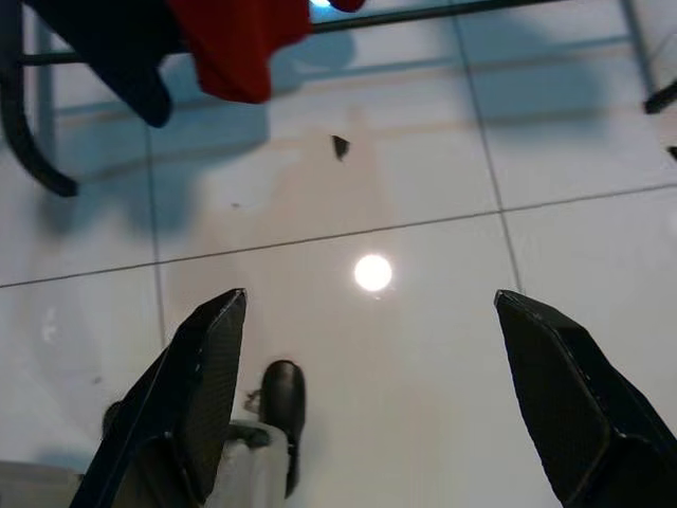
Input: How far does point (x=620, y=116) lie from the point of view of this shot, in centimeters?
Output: About 76.3 centimeters from the camera.
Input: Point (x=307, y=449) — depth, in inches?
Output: The camera is 23.6 inches from point (x=307, y=449).
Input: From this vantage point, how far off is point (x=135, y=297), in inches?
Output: 26.1 inches from the camera.
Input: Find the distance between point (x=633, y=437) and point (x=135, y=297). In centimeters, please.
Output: It comes to 69.9 centimeters.
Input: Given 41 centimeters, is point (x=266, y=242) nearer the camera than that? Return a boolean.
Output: False
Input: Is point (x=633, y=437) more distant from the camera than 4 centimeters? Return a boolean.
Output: True
